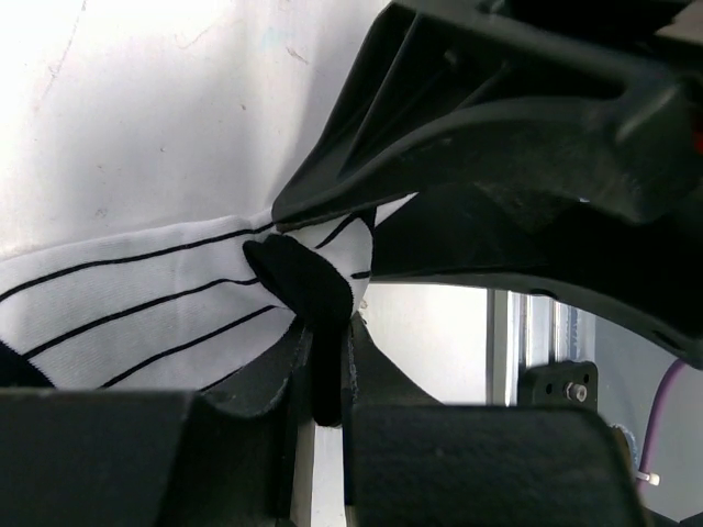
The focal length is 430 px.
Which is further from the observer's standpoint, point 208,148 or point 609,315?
point 208,148

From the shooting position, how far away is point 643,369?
33.3 centimetres

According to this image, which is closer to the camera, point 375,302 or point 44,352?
point 44,352

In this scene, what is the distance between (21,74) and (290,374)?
0.400 feet

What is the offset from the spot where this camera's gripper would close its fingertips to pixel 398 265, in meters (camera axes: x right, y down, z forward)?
(0.023, -0.018, 0.001)

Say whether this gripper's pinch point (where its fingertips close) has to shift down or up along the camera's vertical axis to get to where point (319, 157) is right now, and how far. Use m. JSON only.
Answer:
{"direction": "up", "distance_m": 0.054}

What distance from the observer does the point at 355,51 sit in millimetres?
188

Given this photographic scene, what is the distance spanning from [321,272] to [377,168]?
0.038m

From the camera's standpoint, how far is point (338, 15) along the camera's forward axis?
183 millimetres

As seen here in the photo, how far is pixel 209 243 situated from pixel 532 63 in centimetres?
11.5

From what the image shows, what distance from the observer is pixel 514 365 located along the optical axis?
9.77 inches

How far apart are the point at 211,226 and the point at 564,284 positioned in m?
0.114

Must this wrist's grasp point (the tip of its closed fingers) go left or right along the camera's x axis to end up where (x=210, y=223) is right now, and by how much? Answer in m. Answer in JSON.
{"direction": "left", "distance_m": 0.044}

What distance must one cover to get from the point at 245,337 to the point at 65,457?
0.415ft

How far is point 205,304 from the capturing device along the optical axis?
149 mm

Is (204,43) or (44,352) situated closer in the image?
(44,352)

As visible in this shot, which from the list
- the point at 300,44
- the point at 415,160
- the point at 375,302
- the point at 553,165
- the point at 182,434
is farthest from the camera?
the point at 375,302

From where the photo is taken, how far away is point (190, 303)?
0.147m

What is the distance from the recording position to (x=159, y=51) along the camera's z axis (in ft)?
0.477

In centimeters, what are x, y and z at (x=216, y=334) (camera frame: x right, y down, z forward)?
(-4.7, 2.4, 15.1)

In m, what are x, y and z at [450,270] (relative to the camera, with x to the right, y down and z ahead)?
(0.032, 0.001, 0.136)

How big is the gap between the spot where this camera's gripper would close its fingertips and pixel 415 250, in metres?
0.037

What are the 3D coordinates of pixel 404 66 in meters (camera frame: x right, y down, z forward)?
(0.015, -0.053, 0.114)

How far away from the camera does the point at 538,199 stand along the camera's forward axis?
126mm

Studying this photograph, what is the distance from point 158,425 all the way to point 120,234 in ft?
0.409

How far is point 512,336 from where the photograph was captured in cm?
24.8

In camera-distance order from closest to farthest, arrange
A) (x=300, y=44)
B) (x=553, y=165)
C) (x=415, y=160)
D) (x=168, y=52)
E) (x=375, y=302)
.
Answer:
(x=553, y=165)
(x=415, y=160)
(x=168, y=52)
(x=300, y=44)
(x=375, y=302)
